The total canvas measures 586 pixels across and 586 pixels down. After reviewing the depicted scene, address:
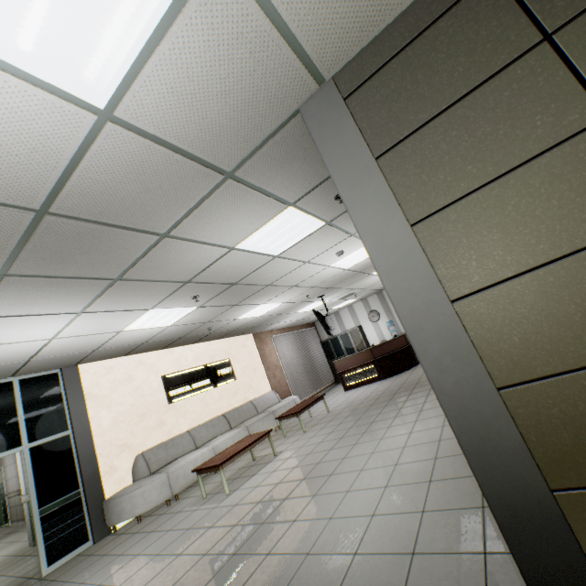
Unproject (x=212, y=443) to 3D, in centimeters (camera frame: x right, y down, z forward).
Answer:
(-194, 365, 711)

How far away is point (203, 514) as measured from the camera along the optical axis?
4.63 metres

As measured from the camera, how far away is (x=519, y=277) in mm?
1483

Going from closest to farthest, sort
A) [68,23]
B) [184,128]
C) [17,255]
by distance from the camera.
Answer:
1. [68,23]
2. [184,128]
3. [17,255]

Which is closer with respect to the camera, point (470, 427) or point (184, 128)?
point (470, 427)

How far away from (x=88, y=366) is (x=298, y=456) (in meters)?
4.90

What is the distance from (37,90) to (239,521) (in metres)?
4.74

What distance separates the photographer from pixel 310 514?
3.35 meters

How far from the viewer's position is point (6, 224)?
7.00 ft

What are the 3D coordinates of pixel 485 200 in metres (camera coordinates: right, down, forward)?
(1.03, -0.49, 1.56)

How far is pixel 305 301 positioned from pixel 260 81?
300 inches

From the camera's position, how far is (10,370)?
502cm

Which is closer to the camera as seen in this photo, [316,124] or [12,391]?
[316,124]

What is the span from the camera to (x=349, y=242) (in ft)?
17.7

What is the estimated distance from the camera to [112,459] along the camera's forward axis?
19.8 feet

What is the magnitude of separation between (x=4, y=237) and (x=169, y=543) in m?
4.33

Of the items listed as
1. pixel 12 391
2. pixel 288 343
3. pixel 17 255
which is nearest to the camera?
pixel 17 255

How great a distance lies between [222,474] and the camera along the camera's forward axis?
514 centimetres

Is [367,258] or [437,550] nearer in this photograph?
[437,550]

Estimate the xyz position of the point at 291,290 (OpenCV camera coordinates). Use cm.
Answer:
(-3, -6, 719)

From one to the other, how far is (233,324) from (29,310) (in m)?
5.16

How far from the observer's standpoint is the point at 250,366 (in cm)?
1037

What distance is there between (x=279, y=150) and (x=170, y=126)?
90 centimetres
